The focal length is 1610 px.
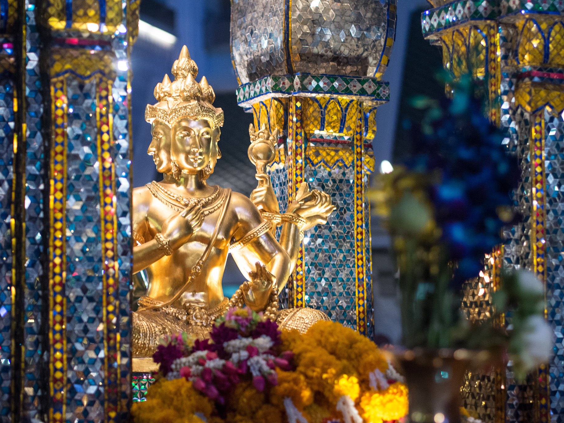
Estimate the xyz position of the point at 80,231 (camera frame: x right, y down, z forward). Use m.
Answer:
(-0.85, 0.09, 6.79)

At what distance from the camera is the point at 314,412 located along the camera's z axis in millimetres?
6836

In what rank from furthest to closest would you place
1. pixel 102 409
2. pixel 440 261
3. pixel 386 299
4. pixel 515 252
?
pixel 386 299 > pixel 515 252 > pixel 102 409 > pixel 440 261

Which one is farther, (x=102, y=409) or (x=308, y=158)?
(x=308, y=158)

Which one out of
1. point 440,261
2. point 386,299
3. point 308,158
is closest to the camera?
point 440,261

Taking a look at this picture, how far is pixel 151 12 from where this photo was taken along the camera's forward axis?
15898 millimetres

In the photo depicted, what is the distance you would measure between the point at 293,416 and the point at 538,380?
94.4 inches

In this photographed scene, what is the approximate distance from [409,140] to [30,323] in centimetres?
233

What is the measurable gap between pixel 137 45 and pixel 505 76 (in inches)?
291

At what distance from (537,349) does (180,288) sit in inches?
221

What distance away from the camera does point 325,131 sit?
37.1ft

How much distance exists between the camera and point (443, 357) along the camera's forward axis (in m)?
4.90

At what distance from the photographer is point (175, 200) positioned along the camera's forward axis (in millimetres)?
10155

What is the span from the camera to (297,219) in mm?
10766

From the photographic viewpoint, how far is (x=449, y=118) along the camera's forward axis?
4.97 meters

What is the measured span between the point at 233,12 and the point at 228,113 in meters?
4.29

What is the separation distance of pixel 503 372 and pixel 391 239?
12.6ft

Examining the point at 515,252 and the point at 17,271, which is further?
the point at 515,252

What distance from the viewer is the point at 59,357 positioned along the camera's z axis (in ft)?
21.8

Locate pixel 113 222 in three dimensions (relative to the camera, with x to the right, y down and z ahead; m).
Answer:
(-0.72, 0.05, 6.88)

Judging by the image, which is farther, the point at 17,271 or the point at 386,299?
the point at 386,299

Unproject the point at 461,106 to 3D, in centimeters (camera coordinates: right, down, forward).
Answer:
(55, -32, 495)

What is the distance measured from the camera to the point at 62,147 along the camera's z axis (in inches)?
269
